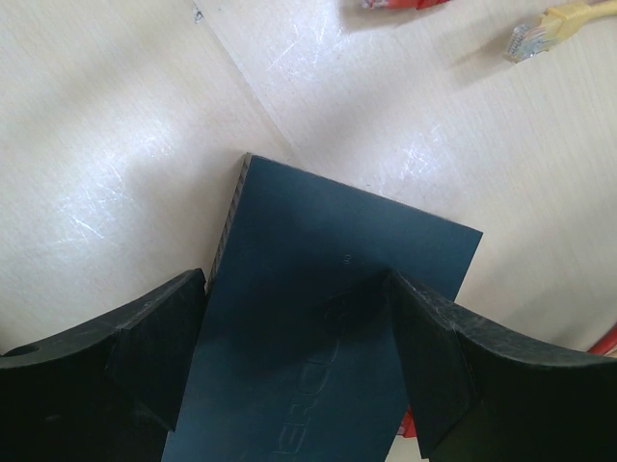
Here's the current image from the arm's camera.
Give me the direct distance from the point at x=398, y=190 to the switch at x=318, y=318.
About 6.7 centimeters apart.
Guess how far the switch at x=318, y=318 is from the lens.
It's 14.6 centimeters away.
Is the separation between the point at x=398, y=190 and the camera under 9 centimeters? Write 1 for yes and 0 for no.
0
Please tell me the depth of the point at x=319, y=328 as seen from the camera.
Approximately 14.7 centimeters.
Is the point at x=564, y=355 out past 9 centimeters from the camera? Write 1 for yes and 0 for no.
0
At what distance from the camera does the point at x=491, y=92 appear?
I'd say 16.5 centimeters.
